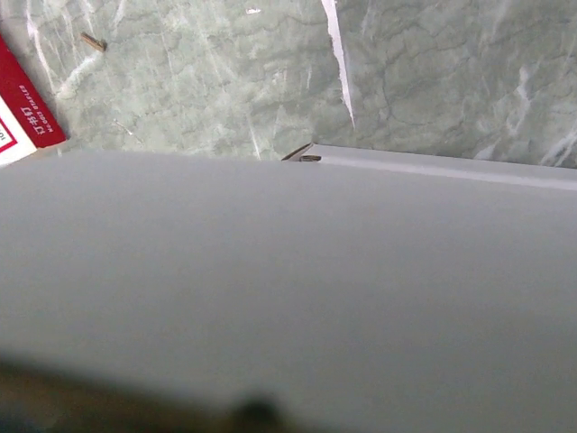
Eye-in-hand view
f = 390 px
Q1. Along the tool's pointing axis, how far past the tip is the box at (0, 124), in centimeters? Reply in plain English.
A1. Counting only the direction the gripper points, the box at (0, 124) is ahead of the jaw tips by 3.3 cm.

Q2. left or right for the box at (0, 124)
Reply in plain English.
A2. Relative to the end effector, the box at (0, 124) falls on the left.

